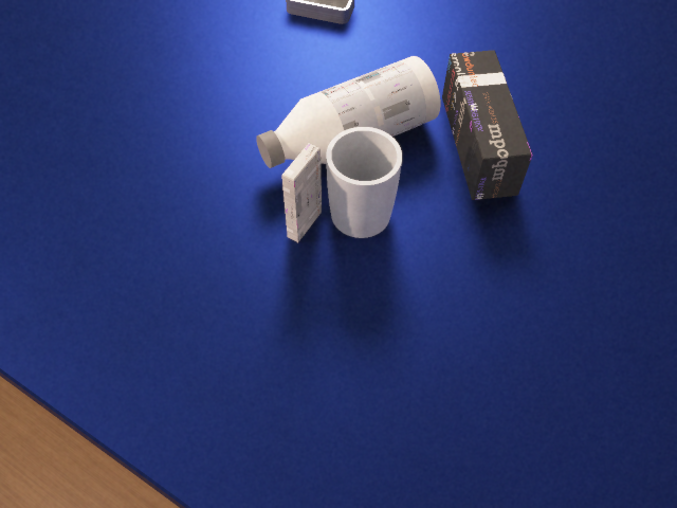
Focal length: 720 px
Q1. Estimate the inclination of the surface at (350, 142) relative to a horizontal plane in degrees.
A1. 89

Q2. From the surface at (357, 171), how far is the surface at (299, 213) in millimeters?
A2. 70

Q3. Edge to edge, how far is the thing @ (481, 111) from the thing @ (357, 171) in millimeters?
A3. 70

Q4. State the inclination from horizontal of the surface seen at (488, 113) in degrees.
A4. 0

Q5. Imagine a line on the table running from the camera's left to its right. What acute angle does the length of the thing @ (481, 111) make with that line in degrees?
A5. 82

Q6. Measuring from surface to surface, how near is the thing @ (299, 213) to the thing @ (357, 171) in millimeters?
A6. 4

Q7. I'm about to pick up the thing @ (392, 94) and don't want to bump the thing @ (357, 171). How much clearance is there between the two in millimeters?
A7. 19

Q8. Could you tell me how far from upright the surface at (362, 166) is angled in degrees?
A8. 3

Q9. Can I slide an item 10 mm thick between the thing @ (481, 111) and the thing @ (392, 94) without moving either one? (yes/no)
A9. yes

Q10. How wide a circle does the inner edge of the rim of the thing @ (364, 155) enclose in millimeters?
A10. 51

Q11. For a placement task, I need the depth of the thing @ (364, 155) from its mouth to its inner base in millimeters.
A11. 71

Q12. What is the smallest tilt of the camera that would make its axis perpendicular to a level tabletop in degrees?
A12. 33

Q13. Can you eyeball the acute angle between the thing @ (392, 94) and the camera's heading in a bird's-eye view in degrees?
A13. 61

